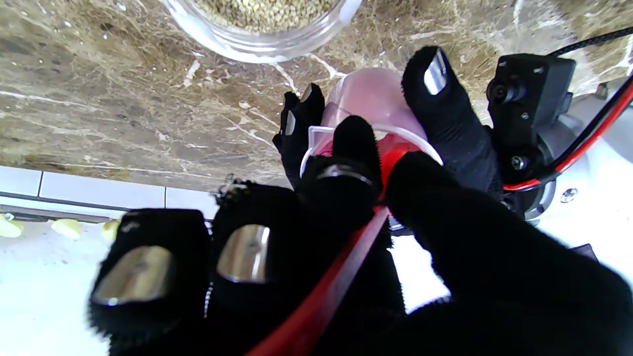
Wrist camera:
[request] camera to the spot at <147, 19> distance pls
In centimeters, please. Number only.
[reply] 19.7
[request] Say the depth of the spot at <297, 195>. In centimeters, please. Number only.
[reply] 7.5
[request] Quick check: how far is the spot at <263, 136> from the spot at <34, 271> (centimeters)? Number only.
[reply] 44.6
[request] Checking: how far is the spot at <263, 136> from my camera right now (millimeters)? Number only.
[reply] 392
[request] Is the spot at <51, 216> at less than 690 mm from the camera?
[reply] yes
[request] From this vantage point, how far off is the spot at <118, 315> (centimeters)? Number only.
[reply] 5.1
